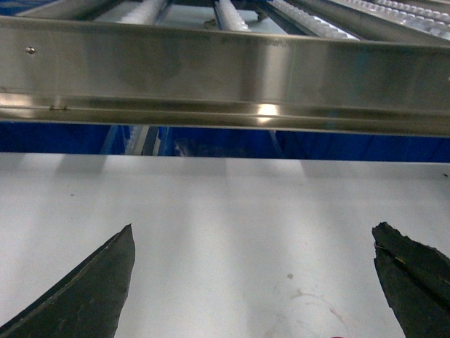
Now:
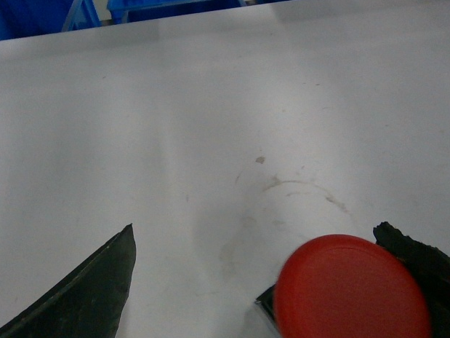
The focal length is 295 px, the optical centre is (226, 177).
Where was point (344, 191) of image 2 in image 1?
[341, 307]
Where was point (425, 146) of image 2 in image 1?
hidden
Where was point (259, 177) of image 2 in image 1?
[289, 288]
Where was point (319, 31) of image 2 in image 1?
[331, 187]
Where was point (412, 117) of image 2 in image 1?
hidden
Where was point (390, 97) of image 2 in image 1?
[373, 244]
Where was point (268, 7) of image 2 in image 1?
[298, 163]
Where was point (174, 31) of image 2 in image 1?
[236, 170]
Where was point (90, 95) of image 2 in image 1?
[181, 209]
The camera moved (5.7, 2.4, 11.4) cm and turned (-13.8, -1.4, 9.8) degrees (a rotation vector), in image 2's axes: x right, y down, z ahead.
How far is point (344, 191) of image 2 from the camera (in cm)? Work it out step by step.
Match in image 1: (341, 307)
Lens distortion: small
Without the rotation = (341, 307) rotated by (13.8, 1.4, -9.8) degrees = (355, 210)
Disparity in y = 210 - 191 = 19 px
Pixels from centre = 210 - 177 = 33 px
Depth = (focal length · move down - pixels from centre · move ahead) / disparity = (295 · 2.4 - 33 · 11.4) / 19 = (708 - 376.2) / 19 = 331.8 / 19 = 17.5 cm
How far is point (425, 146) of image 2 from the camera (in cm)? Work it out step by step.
Match in image 1: hidden, so can't triangulate
Depth by eye ≈ 18.2 cm
